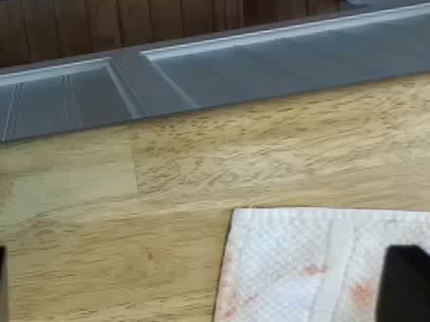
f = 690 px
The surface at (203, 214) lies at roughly 16.5 in from the camera.
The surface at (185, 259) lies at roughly 16.7 in from the camera.
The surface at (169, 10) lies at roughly 53.9 in from the camera.
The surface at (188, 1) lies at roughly 54.0 in from the camera.
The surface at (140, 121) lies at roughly 15.8 in from the camera.
